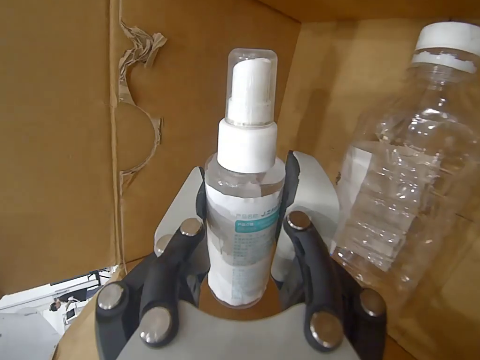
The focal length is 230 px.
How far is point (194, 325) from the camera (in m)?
0.061
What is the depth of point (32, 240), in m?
0.143
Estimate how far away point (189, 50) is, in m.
0.150
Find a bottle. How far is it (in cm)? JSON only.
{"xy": [245, 175], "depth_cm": 9.4}
